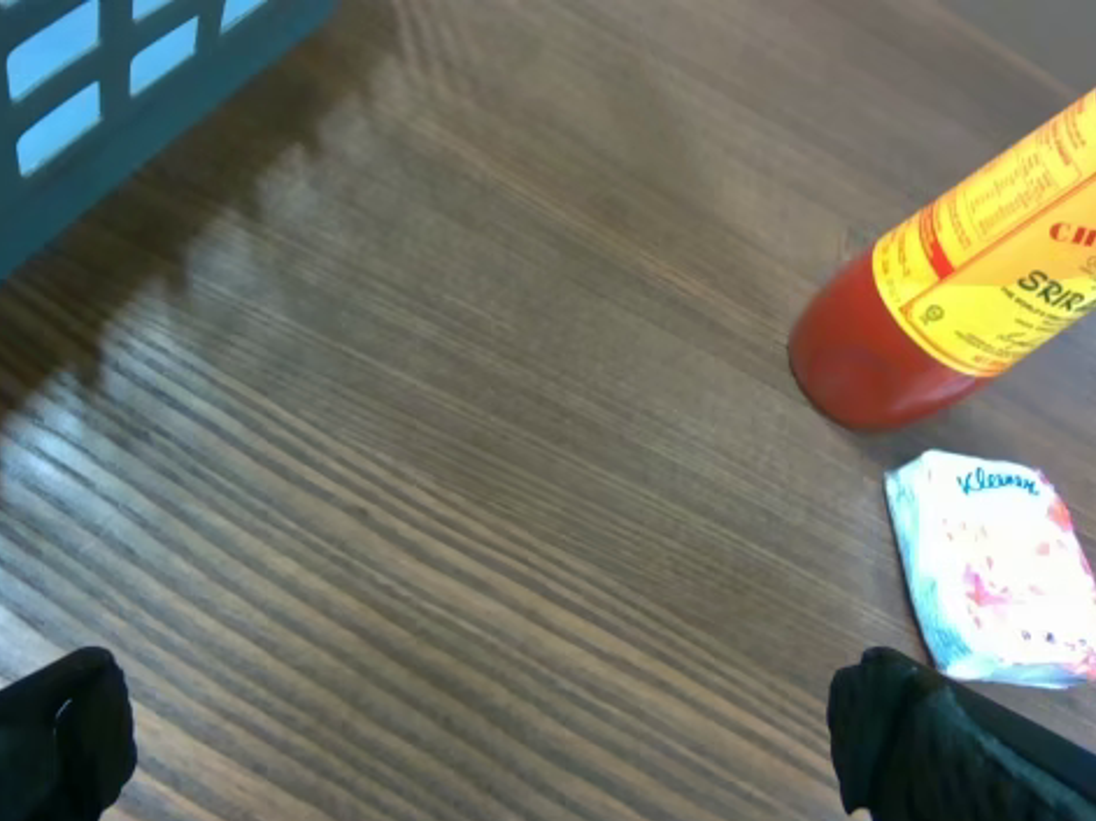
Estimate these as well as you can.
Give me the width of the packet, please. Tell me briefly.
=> My estimate is 2.3 inches.
